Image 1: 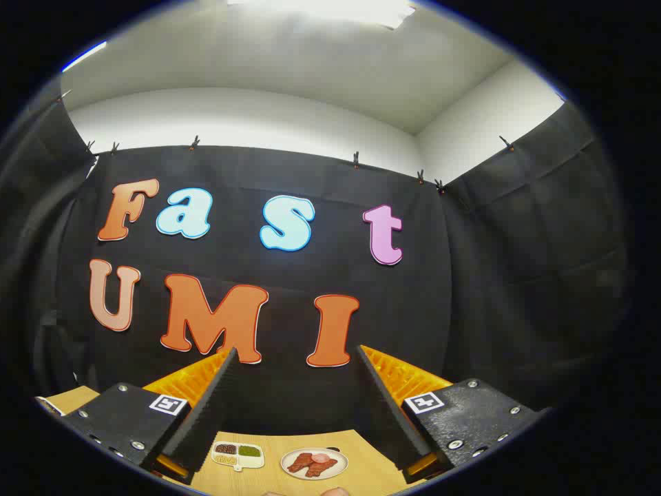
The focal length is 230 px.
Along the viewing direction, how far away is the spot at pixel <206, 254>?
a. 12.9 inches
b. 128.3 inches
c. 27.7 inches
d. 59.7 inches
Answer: c
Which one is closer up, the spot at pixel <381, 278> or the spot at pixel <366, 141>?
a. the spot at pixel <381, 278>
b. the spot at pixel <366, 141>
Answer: a
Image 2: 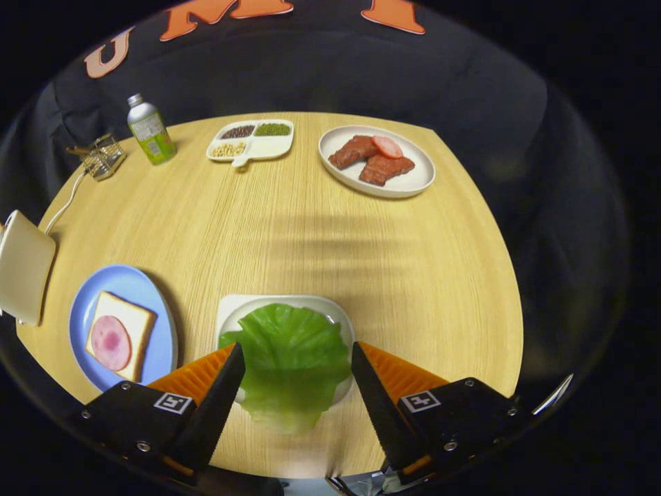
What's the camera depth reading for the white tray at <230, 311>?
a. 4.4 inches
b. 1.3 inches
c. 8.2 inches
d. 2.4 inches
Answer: c
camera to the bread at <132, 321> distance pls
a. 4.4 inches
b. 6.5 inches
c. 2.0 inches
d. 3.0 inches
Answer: b
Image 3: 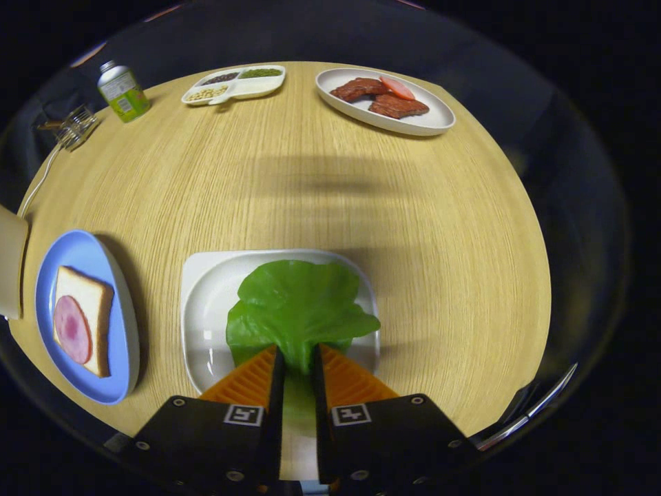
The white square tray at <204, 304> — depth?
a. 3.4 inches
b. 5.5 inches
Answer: b
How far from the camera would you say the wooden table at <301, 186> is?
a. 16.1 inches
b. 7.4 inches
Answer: b
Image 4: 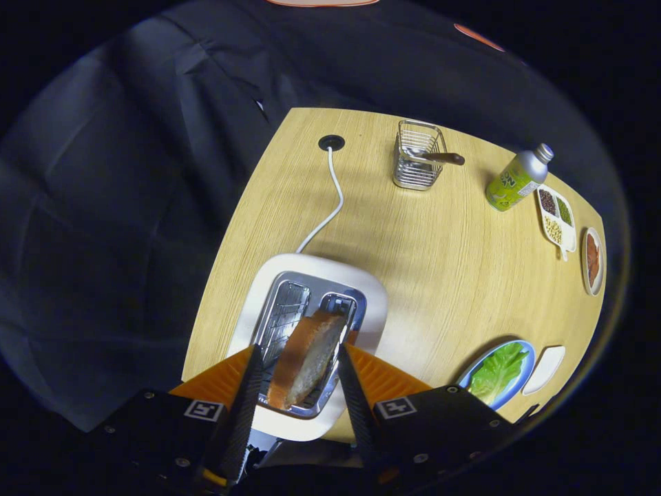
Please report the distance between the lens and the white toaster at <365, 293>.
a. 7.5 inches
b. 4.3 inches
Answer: a
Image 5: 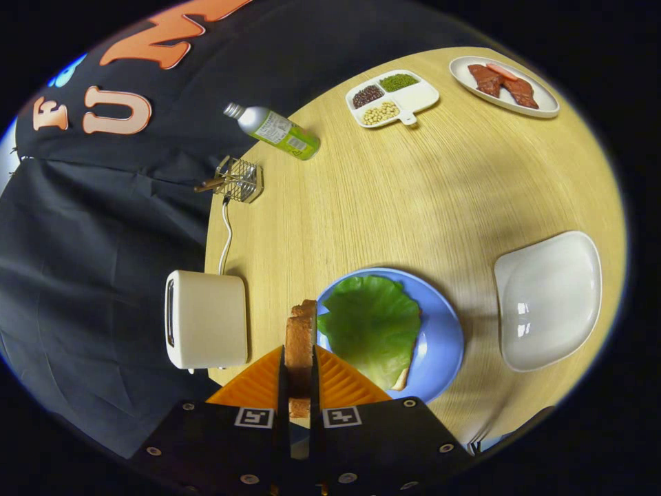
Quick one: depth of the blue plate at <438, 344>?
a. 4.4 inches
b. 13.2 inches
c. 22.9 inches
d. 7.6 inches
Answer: d
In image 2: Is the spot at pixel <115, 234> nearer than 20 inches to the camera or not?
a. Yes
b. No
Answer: a
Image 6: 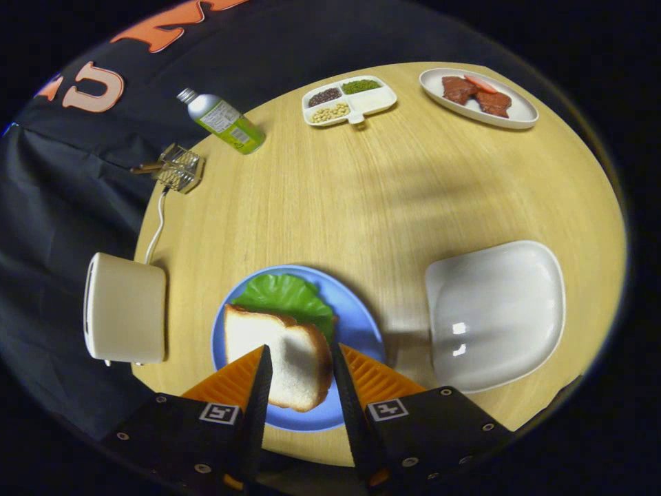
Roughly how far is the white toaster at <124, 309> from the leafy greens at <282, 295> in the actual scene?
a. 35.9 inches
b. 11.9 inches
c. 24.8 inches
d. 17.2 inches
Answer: b
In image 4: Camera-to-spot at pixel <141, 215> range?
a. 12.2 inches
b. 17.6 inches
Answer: b
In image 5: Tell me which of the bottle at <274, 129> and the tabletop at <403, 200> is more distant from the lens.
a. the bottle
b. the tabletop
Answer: a
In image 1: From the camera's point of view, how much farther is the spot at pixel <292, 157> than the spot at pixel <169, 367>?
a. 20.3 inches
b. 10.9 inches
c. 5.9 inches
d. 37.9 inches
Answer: a
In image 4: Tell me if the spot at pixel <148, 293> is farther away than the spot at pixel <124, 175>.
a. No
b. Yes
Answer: b
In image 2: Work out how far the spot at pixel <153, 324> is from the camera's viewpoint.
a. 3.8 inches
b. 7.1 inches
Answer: b
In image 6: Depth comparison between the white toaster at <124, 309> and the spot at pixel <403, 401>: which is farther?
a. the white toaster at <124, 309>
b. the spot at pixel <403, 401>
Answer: a
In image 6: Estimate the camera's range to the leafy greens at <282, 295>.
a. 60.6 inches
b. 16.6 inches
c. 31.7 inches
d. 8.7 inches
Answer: d
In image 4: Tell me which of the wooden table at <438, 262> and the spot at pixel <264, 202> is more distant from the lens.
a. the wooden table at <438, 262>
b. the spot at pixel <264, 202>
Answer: b
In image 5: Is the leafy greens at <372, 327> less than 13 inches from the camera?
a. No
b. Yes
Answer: b
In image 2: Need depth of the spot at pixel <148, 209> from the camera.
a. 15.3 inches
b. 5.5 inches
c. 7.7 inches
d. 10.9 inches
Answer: d
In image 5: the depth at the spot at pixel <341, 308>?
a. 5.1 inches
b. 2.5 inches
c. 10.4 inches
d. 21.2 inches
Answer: c
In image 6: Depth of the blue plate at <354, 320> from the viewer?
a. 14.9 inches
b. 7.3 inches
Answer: b
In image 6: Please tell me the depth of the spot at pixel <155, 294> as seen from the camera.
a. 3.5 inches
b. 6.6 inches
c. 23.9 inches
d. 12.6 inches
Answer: d
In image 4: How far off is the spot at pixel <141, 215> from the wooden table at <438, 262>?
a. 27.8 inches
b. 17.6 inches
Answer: a
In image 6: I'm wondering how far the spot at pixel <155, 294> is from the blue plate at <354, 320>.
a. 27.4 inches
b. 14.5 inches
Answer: b
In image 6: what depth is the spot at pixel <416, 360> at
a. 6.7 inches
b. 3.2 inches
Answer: a
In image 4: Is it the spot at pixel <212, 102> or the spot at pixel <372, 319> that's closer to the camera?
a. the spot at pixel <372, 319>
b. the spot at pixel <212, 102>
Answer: a
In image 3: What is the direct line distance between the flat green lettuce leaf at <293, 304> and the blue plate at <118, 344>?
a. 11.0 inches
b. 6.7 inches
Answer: b
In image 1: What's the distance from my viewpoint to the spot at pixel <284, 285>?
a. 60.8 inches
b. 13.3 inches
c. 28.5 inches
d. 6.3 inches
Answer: c
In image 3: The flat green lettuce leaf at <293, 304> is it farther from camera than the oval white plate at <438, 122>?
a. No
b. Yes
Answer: a
